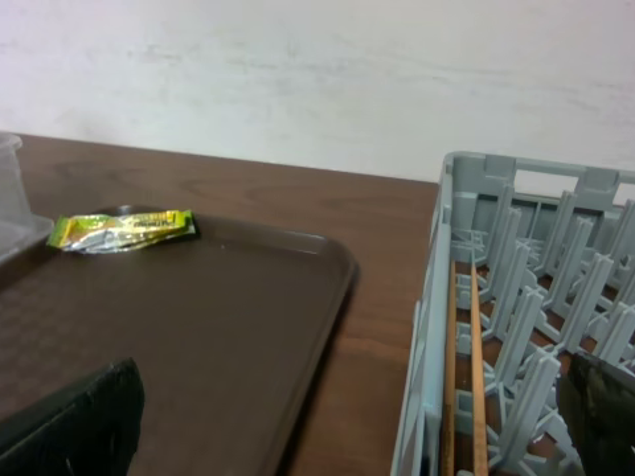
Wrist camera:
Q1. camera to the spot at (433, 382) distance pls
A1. Roughly 17.6 cm

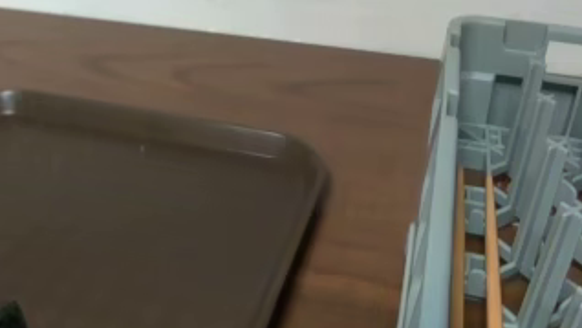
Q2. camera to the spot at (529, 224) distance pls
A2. Roughly 32.1 cm

